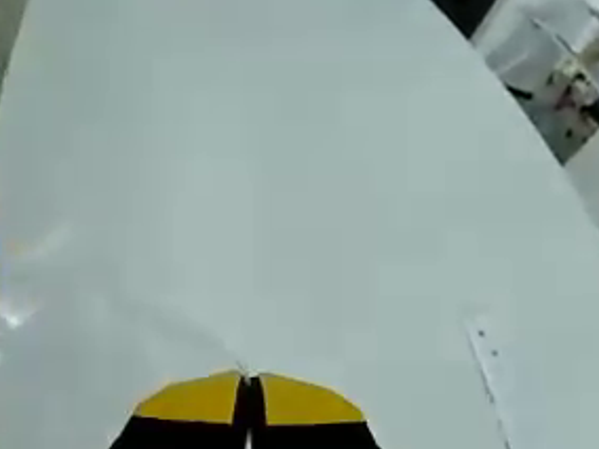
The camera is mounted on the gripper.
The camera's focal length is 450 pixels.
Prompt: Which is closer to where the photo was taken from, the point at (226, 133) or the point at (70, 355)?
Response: The point at (70, 355).

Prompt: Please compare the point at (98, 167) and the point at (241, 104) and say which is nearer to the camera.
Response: The point at (98, 167).

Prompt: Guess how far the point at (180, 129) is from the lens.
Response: 55.1 cm.

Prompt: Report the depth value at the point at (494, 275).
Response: 65.1 cm.

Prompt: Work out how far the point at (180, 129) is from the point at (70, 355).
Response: 32.1 cm.

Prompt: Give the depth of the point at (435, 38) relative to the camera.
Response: 112.2 cm.

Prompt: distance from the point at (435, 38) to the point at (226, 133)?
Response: 82.3 cm.

